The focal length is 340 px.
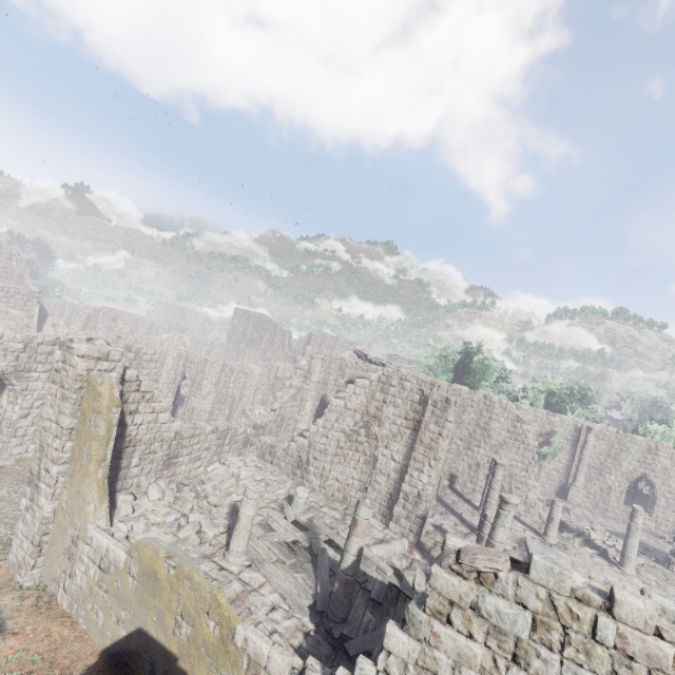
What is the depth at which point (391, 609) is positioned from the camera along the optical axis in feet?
32.9

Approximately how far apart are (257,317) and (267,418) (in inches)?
1346

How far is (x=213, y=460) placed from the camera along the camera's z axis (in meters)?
16.6

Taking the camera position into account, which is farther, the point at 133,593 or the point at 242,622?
the point at 133,593

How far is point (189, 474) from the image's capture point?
50.4 feet

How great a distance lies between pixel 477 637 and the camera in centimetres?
544

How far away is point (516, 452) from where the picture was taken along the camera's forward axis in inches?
883

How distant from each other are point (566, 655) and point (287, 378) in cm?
3238

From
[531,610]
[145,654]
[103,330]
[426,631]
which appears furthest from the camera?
[103,330]

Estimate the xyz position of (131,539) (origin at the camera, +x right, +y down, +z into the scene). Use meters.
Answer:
(-6.31, 6.19, 10.34)

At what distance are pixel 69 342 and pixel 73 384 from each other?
1345 millimetres

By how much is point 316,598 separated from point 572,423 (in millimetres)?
28716

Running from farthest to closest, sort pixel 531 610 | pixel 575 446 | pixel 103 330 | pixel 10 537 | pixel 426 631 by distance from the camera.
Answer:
pixel 103 330 → pixel 575 446 → pixel 10 537 → pixel 426 631 → pixel 531 610

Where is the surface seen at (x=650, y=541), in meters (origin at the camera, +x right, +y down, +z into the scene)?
(21.77, 14.21, 23.50)

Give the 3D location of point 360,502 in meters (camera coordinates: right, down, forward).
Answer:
(0.63, 4.58, 9.37)

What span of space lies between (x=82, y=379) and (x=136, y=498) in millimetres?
4774

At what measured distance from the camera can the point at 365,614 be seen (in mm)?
9562

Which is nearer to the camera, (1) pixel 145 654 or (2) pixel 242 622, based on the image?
(2) pixel 242 622

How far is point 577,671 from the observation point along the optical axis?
486 cm

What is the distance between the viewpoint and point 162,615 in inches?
312

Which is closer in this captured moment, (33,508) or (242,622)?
(242,622)

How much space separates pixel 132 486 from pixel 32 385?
9.27 meters

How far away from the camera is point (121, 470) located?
40.1 ft
